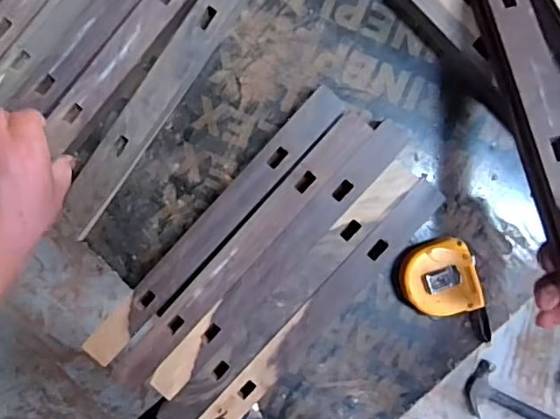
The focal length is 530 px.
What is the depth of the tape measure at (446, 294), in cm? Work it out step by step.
Opposite edges: (404, 251), (489, 341)
Real size ≈ 11.7 cm
Size in pixels = √((489 − 404)² + (341 − 251)²) = 124 px
Distance = focal length × real size / size in pixels = 530 × 11.7 / 124 = 50.0 cm
